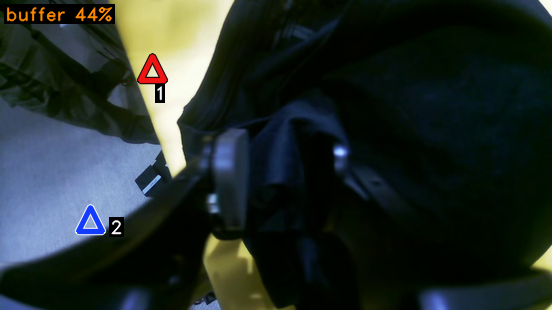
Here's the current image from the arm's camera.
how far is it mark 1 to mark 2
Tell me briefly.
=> I get 39.4 in.
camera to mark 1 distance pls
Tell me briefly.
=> Close to 8.9 in.
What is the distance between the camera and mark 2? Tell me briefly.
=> Close to 36.7 in.
